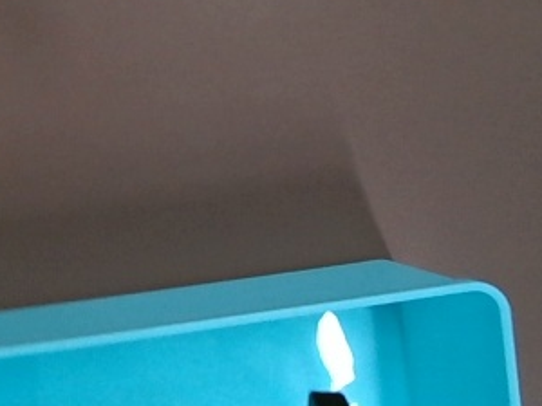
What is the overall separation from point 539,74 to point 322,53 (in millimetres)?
124

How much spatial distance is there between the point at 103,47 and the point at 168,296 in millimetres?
138

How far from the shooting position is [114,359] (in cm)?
38.5

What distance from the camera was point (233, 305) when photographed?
12.34 inches

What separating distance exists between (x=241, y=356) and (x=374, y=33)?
0.635 feet

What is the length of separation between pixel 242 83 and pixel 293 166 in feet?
0.176

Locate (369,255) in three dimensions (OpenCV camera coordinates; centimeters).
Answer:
(5.3, 2.9, 40.8)

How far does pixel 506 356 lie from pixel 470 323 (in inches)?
0.99

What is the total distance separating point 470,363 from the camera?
35.5 centimetres

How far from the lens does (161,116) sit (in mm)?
376

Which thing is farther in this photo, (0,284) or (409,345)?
(409,345)

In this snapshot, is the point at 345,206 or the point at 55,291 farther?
the point at 345,206

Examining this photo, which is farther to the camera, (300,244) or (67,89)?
(300,244)

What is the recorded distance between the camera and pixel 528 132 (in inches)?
16.44

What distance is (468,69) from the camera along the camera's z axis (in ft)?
1.334

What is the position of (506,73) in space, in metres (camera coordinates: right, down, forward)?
(0.130, -0.073, 0.411)

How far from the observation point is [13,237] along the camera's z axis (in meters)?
0.368

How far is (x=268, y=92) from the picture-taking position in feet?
1.267

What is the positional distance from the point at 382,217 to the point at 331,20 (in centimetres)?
11.3

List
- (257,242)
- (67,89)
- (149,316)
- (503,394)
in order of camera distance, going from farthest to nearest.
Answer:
(257,242), (67,89), (503,394), (149,316)

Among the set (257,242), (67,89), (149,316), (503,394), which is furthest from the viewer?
(257,242)

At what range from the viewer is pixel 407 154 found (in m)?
0.405

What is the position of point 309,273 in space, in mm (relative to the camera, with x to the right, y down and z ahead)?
(20, 37, 389)
